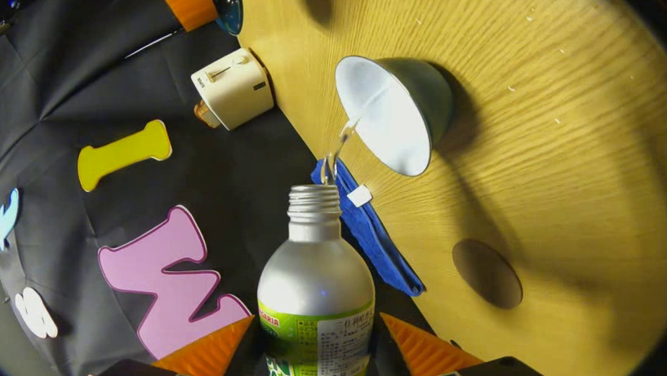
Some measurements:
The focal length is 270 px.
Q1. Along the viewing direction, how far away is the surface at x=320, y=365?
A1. Approximately 10 centimetres.

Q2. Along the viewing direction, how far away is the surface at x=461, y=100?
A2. Approximately 15 centimetres.

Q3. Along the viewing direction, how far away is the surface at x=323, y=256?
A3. Approximately 12 centimetres.

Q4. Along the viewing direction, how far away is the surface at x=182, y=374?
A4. Approximately 6 centimetres.

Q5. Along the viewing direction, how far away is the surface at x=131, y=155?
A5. Approximately 57 centimetres.

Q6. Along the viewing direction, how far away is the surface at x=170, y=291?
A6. Approximately 45 centimetres.

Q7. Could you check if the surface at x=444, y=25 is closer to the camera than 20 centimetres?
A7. yes

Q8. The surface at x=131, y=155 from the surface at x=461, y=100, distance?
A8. Just about 77 centimetres.

